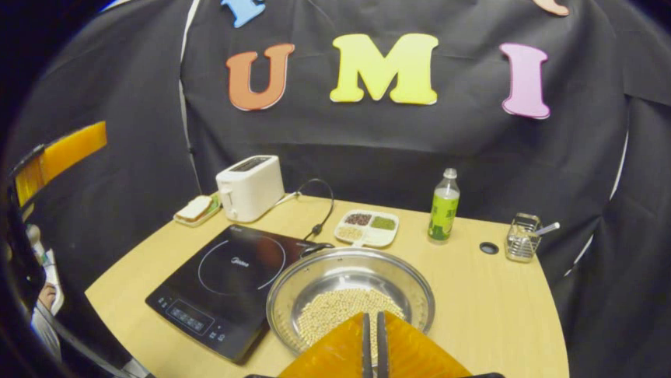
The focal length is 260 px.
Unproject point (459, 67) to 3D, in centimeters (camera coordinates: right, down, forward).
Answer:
(37.8, -46.8, 65.8)

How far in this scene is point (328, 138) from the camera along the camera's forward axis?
889 millimetres

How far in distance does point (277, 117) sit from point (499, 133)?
0.793 meters

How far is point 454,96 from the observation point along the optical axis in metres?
0.700

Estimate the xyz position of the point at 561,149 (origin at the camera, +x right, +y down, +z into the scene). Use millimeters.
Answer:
(774, -193, 602)

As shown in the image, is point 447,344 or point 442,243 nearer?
point 447,344

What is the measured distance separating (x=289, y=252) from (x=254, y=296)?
14.7 centimetres

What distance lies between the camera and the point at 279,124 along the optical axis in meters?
0.920

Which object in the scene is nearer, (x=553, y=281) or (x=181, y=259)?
(x=181, y=259)

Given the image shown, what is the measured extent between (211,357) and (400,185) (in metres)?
0.804

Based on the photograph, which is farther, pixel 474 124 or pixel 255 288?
pixel 474 124

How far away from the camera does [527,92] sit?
59.0 cm

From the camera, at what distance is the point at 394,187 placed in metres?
0.878

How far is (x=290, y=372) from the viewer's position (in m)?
0.073

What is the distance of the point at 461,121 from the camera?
720 mm

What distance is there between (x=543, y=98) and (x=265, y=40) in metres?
1.019

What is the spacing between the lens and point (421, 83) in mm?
725
